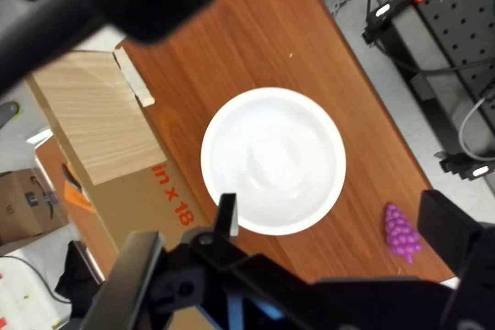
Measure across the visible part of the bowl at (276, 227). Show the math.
Physical size ≈ 21.8 cm
Edge pixels: (218, 110), (329, 210)
Apparent size = √((329 - 218)² + (210 - 110)²) = 149 px
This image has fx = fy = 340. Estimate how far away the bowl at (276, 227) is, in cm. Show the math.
Distance = focal length · physical size / apparent size = 340 · 21.8 / 149 = 49.7 cm
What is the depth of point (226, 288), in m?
0.097
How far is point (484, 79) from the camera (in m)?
0.499
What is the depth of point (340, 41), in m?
0.523
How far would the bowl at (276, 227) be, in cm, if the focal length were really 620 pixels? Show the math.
Distance = focal length · physical size / apparent size = 620 · 21.8 / 149 = 90.7 cm
